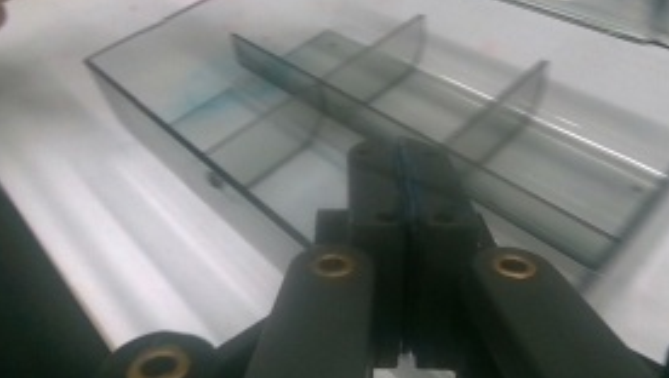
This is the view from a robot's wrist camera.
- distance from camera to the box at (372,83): 22.1 cm
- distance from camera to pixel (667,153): 18.0 cm
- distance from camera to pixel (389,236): 7.8 cm
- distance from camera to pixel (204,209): 19.5 cm
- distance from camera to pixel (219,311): 16.4 cm
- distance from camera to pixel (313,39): 26.3 cm
